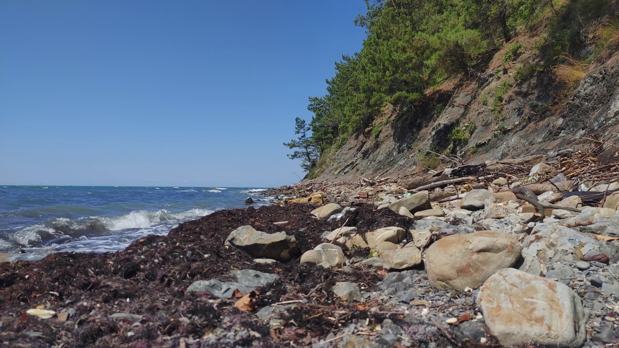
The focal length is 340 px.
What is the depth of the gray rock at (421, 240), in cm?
477.7
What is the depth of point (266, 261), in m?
4.76
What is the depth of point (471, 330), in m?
2.54
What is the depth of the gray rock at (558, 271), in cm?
310.5
